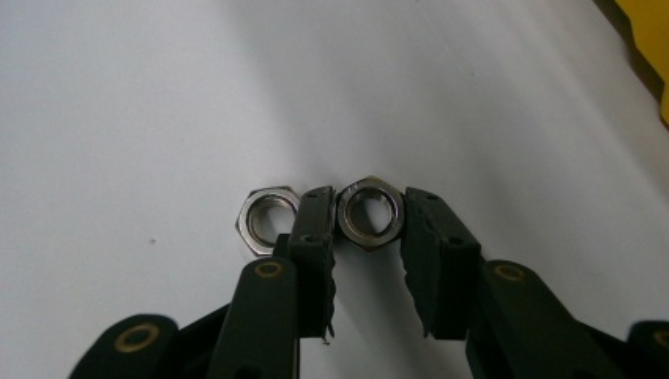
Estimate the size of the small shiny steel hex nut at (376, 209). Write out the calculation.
Actual span: about 1.8 cm
Edges: (340, 228), (402, 197)
Apparent span = sqrt((402 - 340)^2 + (228 - 197)^2) = 69 px
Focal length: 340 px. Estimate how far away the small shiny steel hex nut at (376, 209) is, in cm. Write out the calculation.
Depth = focal length * actual span / apparent span = 340 * 1.8 / 69 = 8.9 cm
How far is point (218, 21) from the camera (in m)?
0.134
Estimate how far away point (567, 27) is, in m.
0.128
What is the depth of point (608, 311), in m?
0.105
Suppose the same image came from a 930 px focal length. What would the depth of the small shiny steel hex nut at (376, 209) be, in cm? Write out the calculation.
Depth = focal length * actual span / apparent span = 930 * 1.8 / 69 = 24.3 cm
